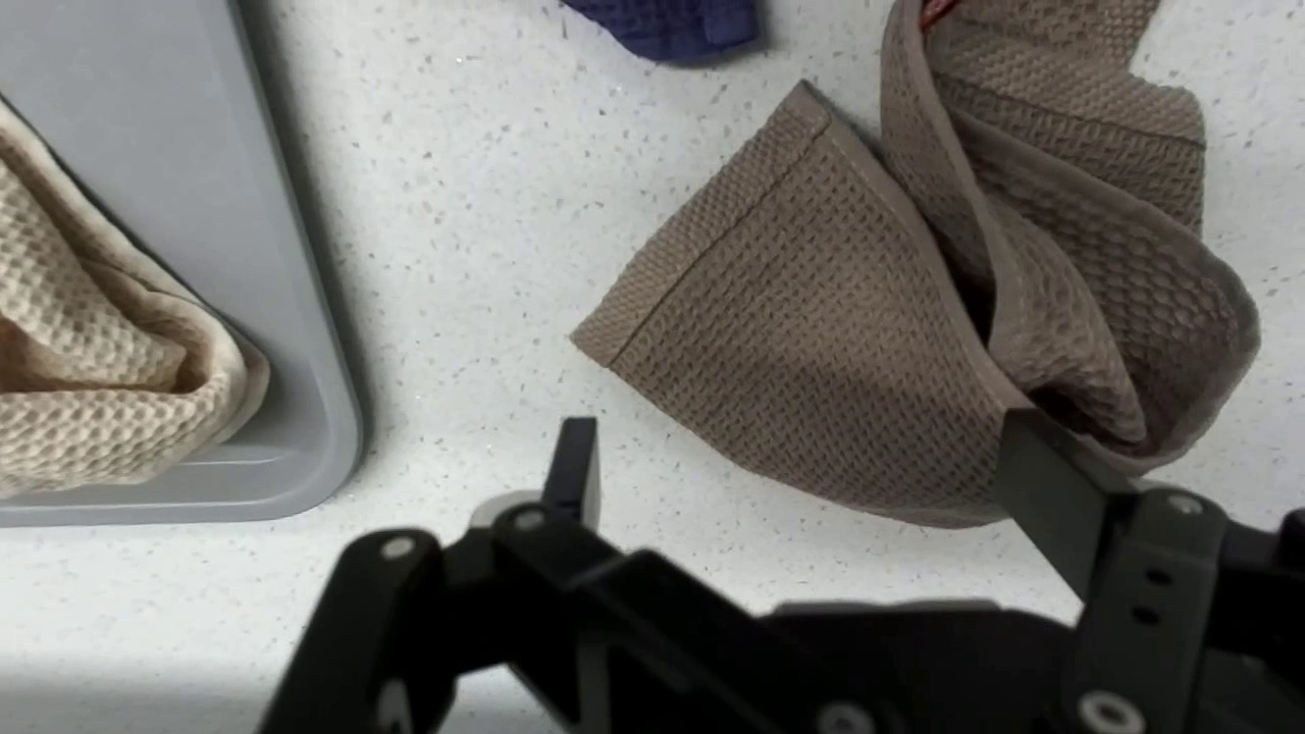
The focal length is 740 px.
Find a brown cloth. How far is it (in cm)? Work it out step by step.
Position in the image: (858, 304)
Edges: (785, 483), (1165, 88)
Apparent size = √((1165 − 785)² + (483 − 88)²) = 548 px
Real size ≈ 16.8 cm
Depth = focal length × real size / apparent size = 740 × 16.8 / 548 = 22.7 cm
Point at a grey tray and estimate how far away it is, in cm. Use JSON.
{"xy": [128, 77], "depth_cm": 22.8}
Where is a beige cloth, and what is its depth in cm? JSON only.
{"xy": [134, 383], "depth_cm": 25.2}
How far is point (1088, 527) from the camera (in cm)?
12.5
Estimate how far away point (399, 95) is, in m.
0.236
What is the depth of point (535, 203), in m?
0.256
